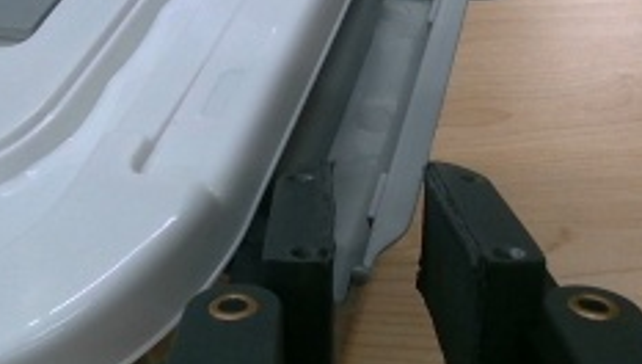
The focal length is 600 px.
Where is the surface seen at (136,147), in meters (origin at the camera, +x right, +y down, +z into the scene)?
(-0.031, -0.006, 0.101)

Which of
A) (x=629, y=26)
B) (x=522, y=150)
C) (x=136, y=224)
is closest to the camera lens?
(x=136, y=224)

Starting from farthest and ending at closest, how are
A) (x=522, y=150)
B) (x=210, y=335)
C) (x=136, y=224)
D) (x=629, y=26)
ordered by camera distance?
(x=629, y=26)
(x=522, y=150)
(x=136, y=224)
(x=210, y=335)

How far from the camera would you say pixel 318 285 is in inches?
2.93

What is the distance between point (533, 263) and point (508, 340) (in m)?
0.011

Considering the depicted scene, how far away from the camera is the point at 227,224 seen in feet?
0.306

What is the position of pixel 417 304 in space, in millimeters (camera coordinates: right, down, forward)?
(34, 43, 208)

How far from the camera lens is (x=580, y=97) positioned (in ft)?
0.803

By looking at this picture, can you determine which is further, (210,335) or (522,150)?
(522,150)

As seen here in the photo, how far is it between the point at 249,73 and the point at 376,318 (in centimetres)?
12.7

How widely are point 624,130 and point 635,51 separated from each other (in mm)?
46

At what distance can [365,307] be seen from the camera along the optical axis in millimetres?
213

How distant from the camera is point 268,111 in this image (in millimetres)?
101

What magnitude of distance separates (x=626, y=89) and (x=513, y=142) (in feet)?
0.169

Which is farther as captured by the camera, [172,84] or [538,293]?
[172,84]

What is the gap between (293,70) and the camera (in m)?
0.111

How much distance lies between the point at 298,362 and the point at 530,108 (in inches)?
7.92

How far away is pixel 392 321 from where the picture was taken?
207 mm

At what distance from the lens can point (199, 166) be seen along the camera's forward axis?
0.093m

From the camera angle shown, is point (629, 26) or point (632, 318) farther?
point (629, 26)

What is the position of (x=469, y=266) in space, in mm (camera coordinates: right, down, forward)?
(19, 11, 75)

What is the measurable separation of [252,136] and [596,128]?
0.595 feet

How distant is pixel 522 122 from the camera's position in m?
0.245
